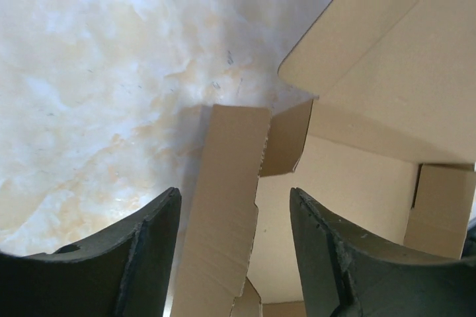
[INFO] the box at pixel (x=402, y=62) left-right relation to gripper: right
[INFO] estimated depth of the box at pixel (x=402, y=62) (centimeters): 18.5
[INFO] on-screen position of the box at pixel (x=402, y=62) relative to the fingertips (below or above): above
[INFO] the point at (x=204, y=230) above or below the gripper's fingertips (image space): below
